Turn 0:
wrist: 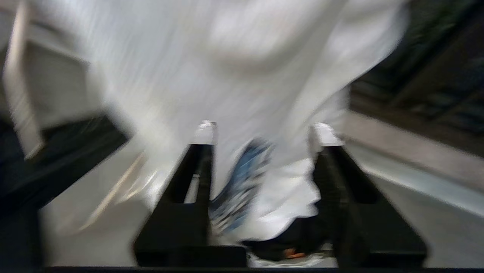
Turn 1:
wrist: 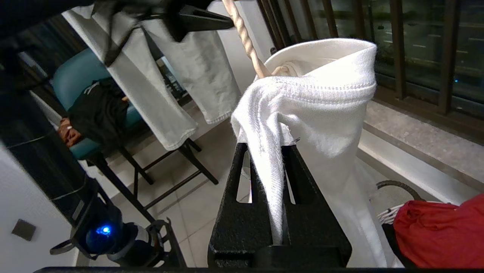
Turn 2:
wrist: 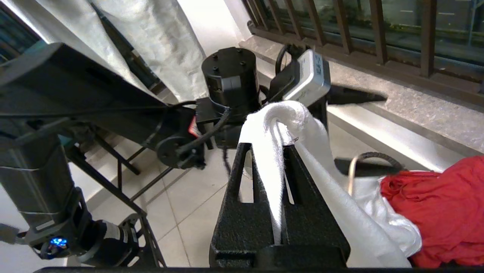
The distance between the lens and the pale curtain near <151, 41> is 31.5 in.
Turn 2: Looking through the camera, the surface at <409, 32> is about 24.0 in away.
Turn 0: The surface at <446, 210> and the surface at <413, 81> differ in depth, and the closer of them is the surface at <413, 81>.
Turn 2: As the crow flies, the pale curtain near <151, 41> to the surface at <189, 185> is 30.6 in.
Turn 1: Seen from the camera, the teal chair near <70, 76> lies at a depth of 47.0 in.
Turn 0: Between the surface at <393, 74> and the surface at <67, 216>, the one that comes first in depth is the surface at <393, 74>.
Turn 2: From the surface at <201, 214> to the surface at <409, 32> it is 40.6 in.
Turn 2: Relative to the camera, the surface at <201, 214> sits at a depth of 45.6 in.
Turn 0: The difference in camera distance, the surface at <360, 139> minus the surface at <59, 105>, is -14.3 in.
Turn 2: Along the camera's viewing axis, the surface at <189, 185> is 52.3 in out.
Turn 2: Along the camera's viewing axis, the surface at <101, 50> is 28.9 in out.
